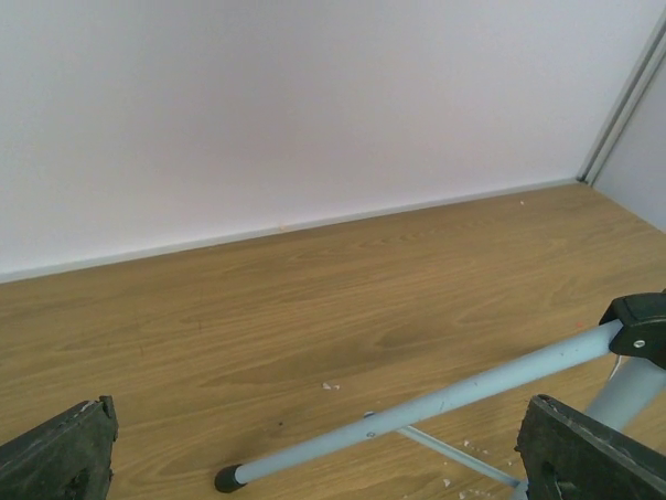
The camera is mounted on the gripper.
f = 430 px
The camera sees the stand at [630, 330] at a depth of 7 in.
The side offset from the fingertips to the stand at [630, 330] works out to 6 in to the right.
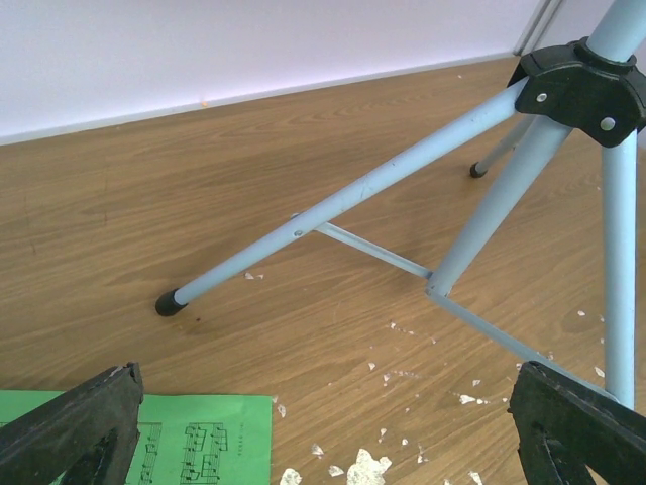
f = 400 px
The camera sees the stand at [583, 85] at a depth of 7 in.
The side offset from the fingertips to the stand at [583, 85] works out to 5 in to the right.
